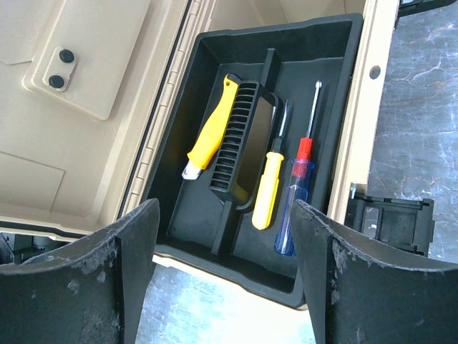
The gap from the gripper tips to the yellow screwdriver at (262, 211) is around 6 inches.
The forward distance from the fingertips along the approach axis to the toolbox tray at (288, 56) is 10 inches.
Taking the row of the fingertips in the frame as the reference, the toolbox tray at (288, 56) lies above it.
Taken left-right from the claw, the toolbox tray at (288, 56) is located 3 inches to the right.
